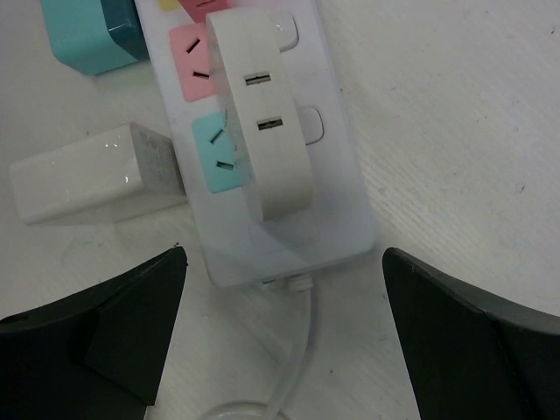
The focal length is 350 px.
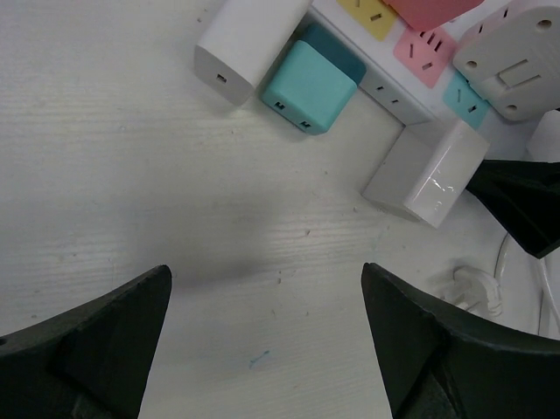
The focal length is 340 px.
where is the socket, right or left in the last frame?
right

